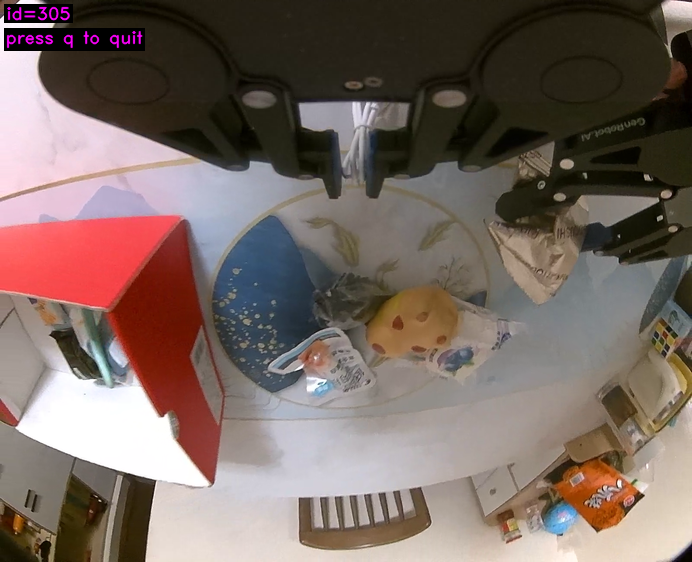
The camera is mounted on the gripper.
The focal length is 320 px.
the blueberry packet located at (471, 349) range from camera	0.237 metres
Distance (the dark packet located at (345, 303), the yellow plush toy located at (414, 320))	0.048 metres
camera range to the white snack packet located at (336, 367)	0.266 metres
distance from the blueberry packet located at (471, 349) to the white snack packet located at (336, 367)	0.113 metres
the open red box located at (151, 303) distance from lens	0.149 metres
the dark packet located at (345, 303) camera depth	0.208 metres
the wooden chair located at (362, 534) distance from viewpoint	0.775 metres
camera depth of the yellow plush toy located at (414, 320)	0.213 metres
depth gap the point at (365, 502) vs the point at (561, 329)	0.598 metres
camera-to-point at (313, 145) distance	0.090 metres
